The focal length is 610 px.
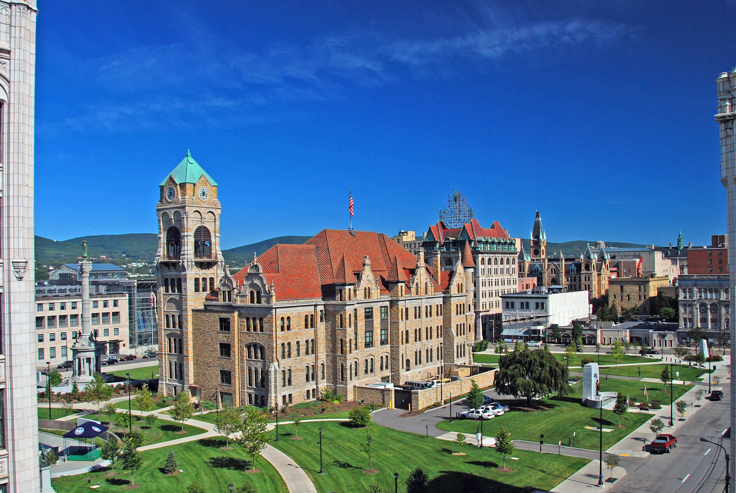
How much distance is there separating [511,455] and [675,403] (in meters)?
30.6

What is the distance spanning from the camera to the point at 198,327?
7038 centimetres

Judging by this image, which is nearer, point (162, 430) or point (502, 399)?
point (162, 430)

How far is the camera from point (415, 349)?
78830 millimetres

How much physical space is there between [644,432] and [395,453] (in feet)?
84.8

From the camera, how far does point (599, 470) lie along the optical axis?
4584 centimetres

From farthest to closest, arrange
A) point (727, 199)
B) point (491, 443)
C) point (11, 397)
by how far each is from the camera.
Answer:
point (491, 443) → point (727, 199) → point (11, 397)

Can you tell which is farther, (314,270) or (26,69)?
(314,270)

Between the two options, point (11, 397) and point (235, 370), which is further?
point (235, 370)

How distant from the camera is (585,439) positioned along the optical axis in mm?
55234

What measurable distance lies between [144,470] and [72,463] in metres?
6.76

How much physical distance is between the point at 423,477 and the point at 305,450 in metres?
14.9

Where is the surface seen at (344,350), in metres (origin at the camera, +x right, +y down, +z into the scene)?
(-2.72, 11.81, 69.64)

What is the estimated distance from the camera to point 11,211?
15.3 metres

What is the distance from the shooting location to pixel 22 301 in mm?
15460

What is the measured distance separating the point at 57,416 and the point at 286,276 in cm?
2808

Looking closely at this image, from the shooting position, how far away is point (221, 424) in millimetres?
51029

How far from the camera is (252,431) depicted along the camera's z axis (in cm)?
4590

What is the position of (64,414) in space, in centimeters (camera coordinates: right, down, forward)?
(-3248, 1794, 6501)

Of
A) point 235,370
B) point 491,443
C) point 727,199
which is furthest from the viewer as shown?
point 235,370

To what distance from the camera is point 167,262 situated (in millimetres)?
72225

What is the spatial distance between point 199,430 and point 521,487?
30508 mm

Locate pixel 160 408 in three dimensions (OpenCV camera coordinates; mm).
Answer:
(-22822, 17857, 67112)
